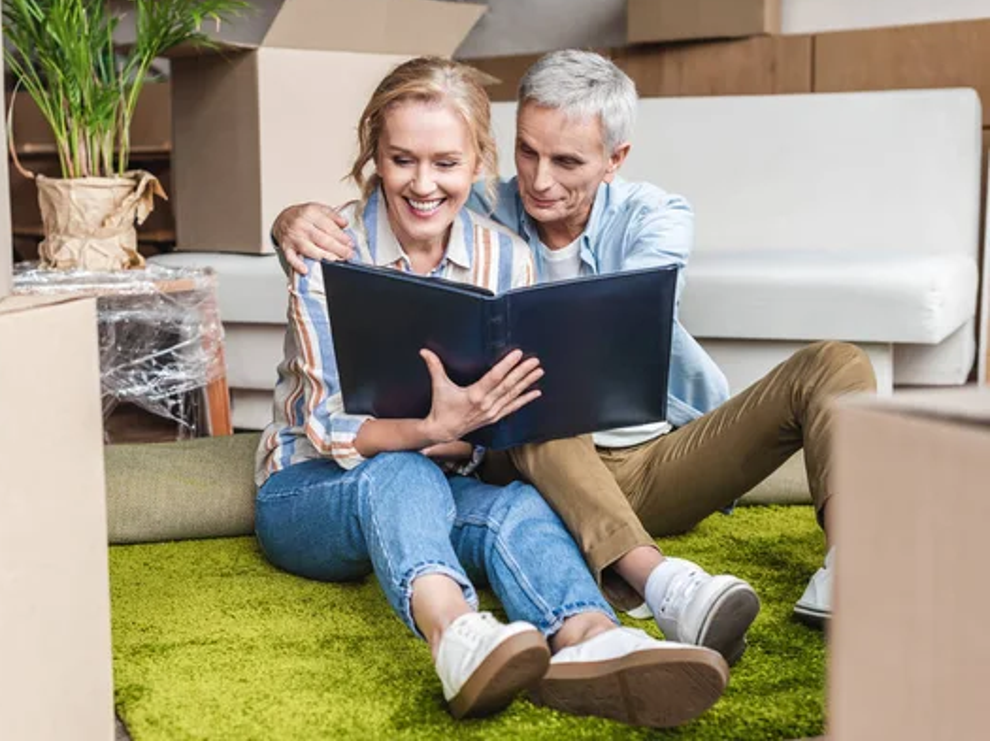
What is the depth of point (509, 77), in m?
3.35
